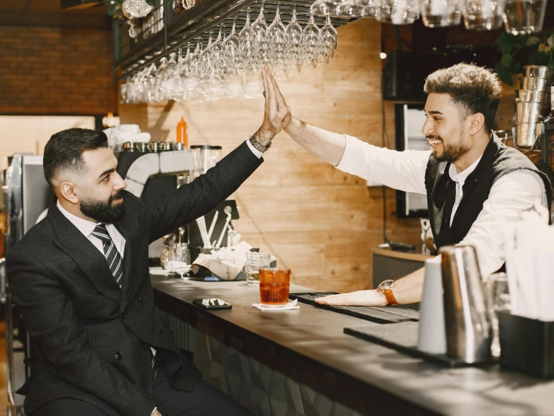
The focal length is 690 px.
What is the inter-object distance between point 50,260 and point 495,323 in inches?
56.5

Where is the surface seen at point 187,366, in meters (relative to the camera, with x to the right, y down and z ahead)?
(-0.33, 0.58, 2.54)

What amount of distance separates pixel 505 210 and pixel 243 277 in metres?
1.42

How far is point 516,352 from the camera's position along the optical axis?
154 centimetres

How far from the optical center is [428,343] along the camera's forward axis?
1659mm

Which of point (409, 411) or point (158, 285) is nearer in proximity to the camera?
point (409, 411)

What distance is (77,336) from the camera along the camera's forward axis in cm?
226

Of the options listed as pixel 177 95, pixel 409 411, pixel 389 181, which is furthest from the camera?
pixel 177 95

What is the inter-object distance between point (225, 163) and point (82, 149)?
550mm

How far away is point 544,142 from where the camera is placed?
13.1ft

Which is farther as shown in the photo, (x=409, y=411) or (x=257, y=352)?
(x=257, y=352)

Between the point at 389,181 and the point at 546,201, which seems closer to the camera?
the point at 546,201

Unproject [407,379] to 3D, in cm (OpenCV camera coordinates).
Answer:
(28, 37, 150)

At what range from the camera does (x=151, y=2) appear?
3891mm

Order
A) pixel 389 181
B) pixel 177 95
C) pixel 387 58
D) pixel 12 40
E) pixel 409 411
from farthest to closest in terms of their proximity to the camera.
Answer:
pixel 12 40 → pixel 387 58 → pixel 177 95 → pixel 389 181 → pixel 409 411

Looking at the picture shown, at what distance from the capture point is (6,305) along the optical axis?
4124mm

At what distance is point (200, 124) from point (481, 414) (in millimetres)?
3837

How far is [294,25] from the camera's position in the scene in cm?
272

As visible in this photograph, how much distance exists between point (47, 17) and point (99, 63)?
0.89 metres

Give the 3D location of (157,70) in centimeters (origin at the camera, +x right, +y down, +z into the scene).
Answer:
(-67, -77, 386)

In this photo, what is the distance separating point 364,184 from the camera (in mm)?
5437

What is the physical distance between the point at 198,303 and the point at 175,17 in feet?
5.29

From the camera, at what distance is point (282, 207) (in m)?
5.16
